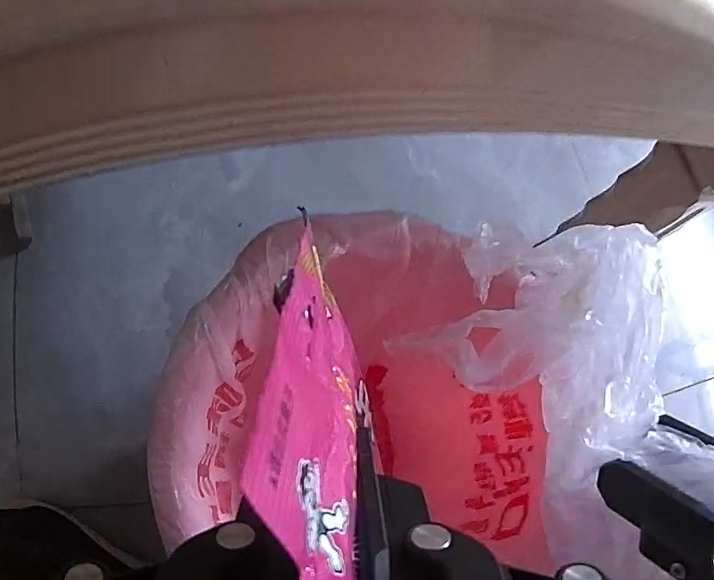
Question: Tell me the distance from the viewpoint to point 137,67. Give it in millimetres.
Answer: 110 millimetres

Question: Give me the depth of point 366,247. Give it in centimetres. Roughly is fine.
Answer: 27 centimetres

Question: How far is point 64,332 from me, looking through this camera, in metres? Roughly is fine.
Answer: 0.47 metres

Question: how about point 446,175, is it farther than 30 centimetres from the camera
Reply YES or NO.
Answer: YES

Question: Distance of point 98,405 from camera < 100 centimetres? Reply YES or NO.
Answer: YES

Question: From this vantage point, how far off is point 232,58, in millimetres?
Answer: 116 millimetres

